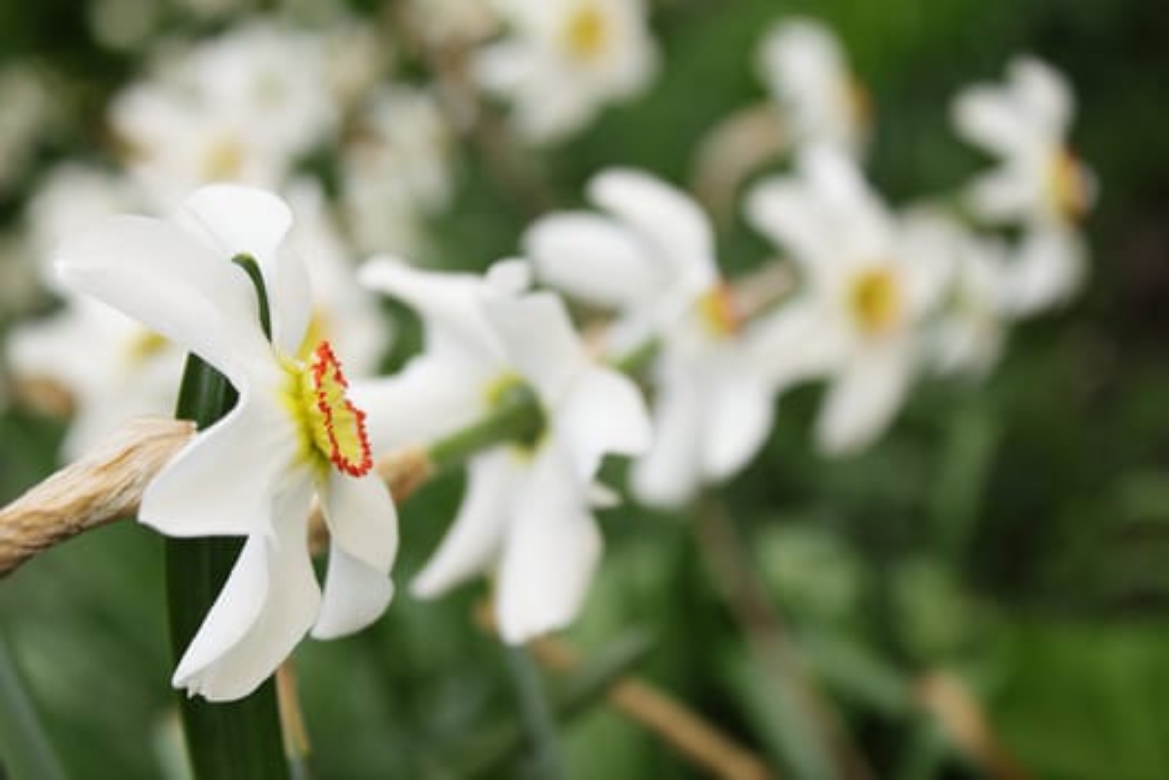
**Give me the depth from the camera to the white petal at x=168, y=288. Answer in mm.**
228 mm.

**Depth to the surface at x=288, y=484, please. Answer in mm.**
238 mm.

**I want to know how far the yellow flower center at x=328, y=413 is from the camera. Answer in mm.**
237 mm.

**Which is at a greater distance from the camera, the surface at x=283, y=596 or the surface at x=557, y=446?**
The surface at x=557, y=446.

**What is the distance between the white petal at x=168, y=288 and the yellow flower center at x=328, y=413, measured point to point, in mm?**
22 mm.

